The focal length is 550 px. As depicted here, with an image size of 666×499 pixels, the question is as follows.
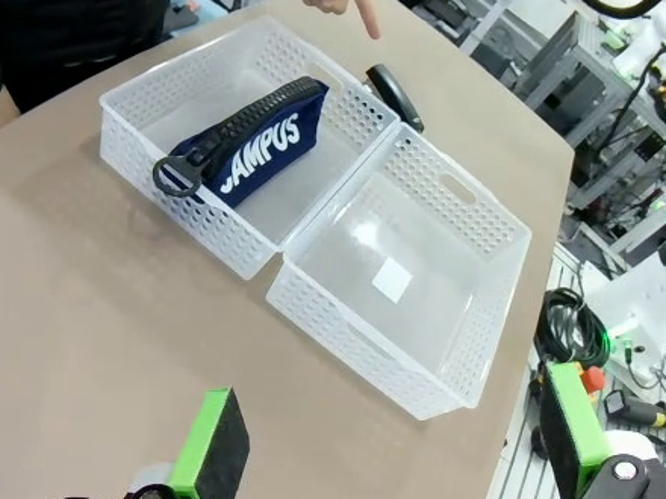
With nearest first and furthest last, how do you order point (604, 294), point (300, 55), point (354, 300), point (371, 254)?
point (354, 300) < point (371, 254) < point (300, 55) < point (604, 294)

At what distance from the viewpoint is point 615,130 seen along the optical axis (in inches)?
96.52

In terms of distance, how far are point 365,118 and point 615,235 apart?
8.445 ft

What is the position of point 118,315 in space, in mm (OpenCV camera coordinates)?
(-176, 55, 429)

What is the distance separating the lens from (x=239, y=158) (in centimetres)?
51.8

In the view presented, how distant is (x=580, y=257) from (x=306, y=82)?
89.67 inches

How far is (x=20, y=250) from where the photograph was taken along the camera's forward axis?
413mm

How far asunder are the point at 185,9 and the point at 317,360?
1.37 metres

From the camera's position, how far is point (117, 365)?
406 mm

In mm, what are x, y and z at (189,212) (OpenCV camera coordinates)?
(-128, -33, 479)

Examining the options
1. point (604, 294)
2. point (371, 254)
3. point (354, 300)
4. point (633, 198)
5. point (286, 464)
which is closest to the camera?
point (286, 464)

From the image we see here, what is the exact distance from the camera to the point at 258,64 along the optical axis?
0.68 meters

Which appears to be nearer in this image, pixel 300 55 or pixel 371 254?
pixel 371 254

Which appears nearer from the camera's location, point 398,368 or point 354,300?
point 398,368

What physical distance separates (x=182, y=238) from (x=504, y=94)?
768 mm

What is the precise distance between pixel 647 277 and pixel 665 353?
18.4cm

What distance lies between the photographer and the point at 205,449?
0.384ft

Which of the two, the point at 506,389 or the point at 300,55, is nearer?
the point at 506,389

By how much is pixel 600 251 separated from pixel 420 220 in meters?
2.31

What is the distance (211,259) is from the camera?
1.646ft

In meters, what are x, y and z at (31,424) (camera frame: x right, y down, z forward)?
(-0.220, 0.129, 0.347)

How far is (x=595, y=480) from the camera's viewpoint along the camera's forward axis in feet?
0.27

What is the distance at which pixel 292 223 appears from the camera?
574 mm
